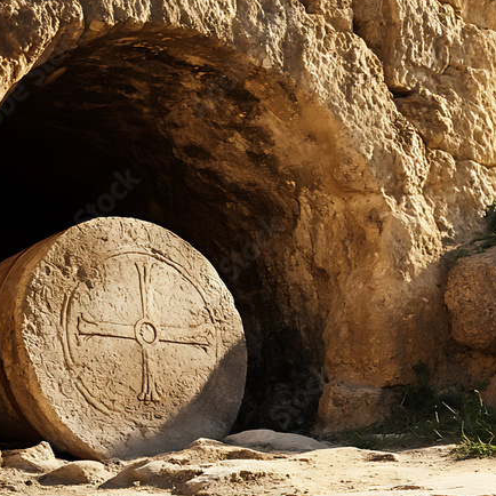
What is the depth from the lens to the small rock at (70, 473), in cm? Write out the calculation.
Edges: (41, 477), (110, 474)
Real size parallel to the image plane ≈ 29.5 cm
Size in the image = sqrt((110 - 41)^2 + (477 - 474)^2) = 69 px
Focal length ≈ 850 px
Distance = focal length * real size / size in the image = 850 * 29.5 / 69 = 363.4 cm
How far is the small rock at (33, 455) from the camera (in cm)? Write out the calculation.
Edges: (1, 452), (65, 462)
Real size parallel to the image plane ≈ 29.0 cm
Size in the image = sqrt((65 - 1)^2 + (462 - 452)^2) = 65 px
Distance = focal length * real size / size in the image = 850 * 29.0 / 65 = 379.2 cm
